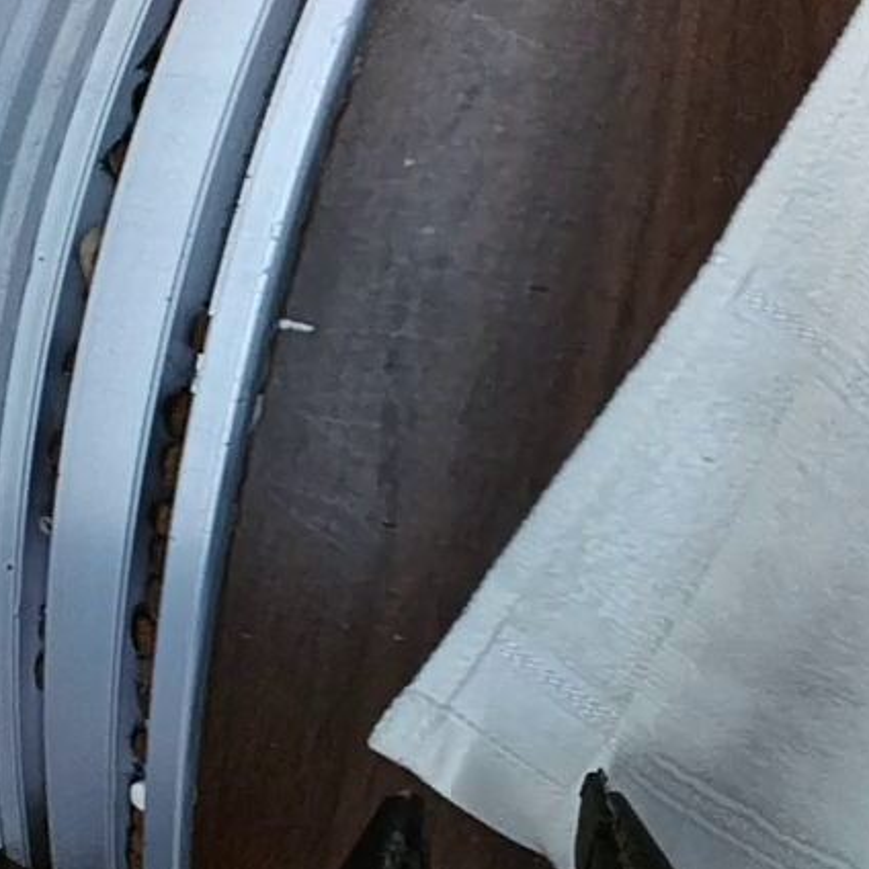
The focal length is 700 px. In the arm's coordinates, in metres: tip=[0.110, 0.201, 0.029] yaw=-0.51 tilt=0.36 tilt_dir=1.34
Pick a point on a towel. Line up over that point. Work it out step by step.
Towel: at (818, 595)
Where the gripper would land: (518, 753)
Offset right in the picture ≈ 0.051 m
Offset up in the picture ≈ 0.029 m
Picture right, in the arm's axes = (cos(yaw), sin(yaw)) = (cos(-0.51), sin(-0.51)) = (0.873, -0.488)
Picture up, in the arm's axes = (-sin(yaw), cos(yaw)) = (0.488, 0.873)
Move = offset right × picture right + offset up × picture up = 0.051 × (0.873, -0.488) + 0.029 × (0.488, 0.873) = (0.059, 0.000) m
Goal = tip + move = (0.110, 0.201) + (0.059, 0.000) = (0.169, 0.201) m
Length of the move = √(0.059² + 0.000²) = 0.059 m
Lined up before moving (within 0.02 m)? 0.059 ≥ 0.02, so no
